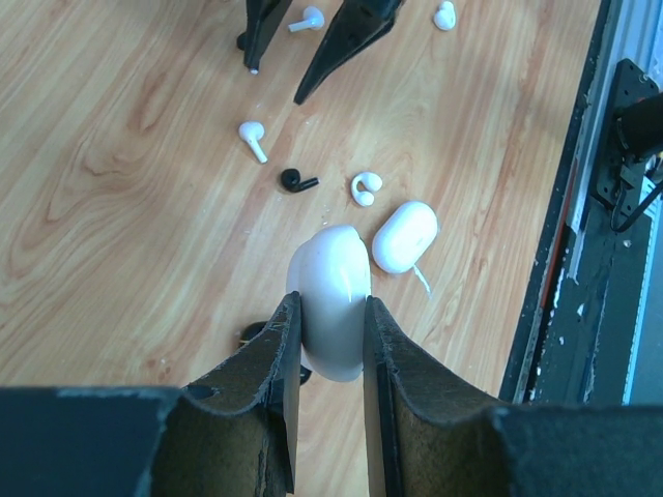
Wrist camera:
Query: i need the depth for the white charging case at column 333, row 259
Reply in plain English.
Result: Along the camera's viewing axis, the white charging case at column 333, row 259 is 14.1 cm out.
Query: Checking: how far is the surface at column 89, row 149 from my camera right now? Reply in plain English.
Result: The range from the camera to the surface at column 89, row 149 is 29.5 cm.
Query: Is the surface at column 643, row 76 nearer the camera than the surface at column 517, row 314, or is it the reverse? Reply in plain English.
Result: Of the surface at column 643, row 76 and the surface at column 517, row 314, the one in front from the camera's view is the surface at column 517, row 314.
Query: I'd like to know the distance between the surface at column 89, row 149 and the white charging case at column 333, row 259. Reply in plain English.
Result: Straight-line distance, the surface at column 89, row 149 to the white charging case at column 333, row 259: 23.2 cm.
Query: Which is the closer of the two, the surface at column 604, row 261 or the surface at column 234, row 239? Reply in plain English.
Result: For the surface at column 604, row 261 versus the surface at column 234, row 239, closer to the camera is the surface at column 234, row 239.
Query: Can you estimate how far the surface at column 604, row 261 is from the surface at column 321, row 370? Reply in plain English.
Result: The surface at column 604, row 261 lies at a distance from the surface at column 321, row 370 of about 44.6 cm.
Query: From where this photo was taken, how far away is the surface at column 321, row 370? Reply in plain English.
Result: The distance between the lens and the surface at column 321, row 370 is 14.6 cm.
